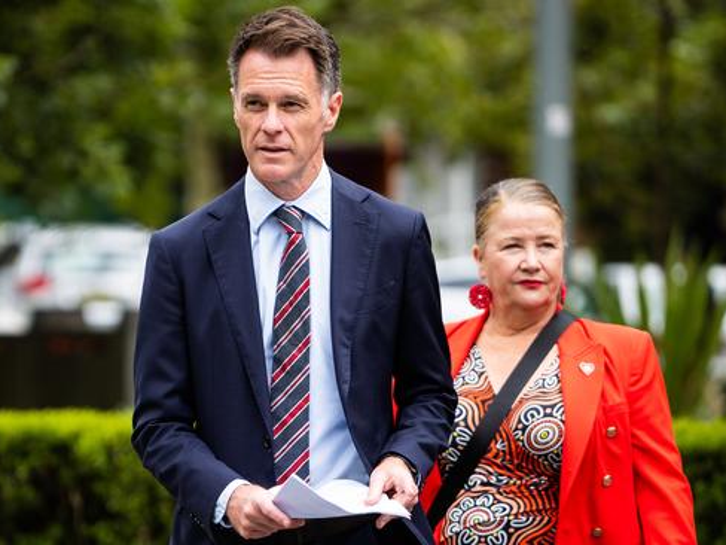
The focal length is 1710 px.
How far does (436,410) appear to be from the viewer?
145 inches

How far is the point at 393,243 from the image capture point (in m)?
3.64

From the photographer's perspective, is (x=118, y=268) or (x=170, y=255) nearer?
(x=170, y=255)

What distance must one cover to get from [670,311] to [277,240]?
576 cm

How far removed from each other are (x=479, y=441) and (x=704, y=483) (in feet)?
8.85

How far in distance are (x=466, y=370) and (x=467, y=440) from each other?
239mm

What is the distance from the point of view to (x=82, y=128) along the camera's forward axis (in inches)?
535

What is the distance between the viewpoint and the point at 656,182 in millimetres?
18222

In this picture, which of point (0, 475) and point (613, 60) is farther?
point (613, 60)

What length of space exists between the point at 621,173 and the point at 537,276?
14.8 meters

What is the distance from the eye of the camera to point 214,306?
356 cm

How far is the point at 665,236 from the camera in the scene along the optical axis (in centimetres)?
1822

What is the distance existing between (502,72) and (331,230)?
1946 cm

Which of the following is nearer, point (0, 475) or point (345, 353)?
point (345, 353)

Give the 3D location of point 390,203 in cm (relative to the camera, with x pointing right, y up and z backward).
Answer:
(6, 15, -371)

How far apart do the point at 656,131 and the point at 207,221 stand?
1466cm

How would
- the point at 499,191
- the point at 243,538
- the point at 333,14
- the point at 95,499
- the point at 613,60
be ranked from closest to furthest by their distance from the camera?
the point at 243,538 < the point at 499,191 < the point at 95,499 < the point at 613,60 < the point at 333,14

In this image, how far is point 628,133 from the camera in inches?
720

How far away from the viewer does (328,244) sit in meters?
3.64

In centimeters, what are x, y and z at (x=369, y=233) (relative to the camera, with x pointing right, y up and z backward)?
(1, 8, -364)

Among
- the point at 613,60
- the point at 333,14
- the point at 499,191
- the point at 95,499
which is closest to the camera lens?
the point at 499,191

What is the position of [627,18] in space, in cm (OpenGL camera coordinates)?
(277, 266, -1798)

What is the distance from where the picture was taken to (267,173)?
11.6 feet
